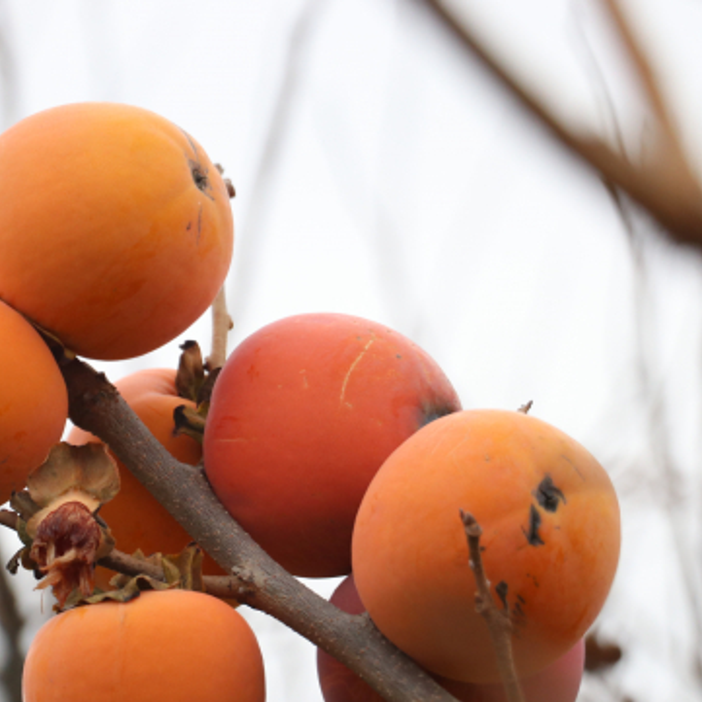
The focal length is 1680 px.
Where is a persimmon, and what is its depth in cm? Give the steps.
Location: (516, 541)
Edges: (372, 619), (601, 465)
Apparent size = sqrt((601 - 372)**2 + (619 - 465)**2) = 276 px
Real size ~ 6.9 cm
Depth = focal length * real size / apparent size = 1680 * 6.9 / 276 = 42.0 cm
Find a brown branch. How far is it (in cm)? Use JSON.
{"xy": [498, 636], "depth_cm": 38.4}
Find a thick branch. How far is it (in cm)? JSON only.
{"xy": [284, 592], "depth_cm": 44.6}
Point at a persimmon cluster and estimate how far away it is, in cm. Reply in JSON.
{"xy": [261, 448], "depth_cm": 47.5}
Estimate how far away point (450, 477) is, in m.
0.418
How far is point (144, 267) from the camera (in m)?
0.456
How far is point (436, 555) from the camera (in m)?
0.413
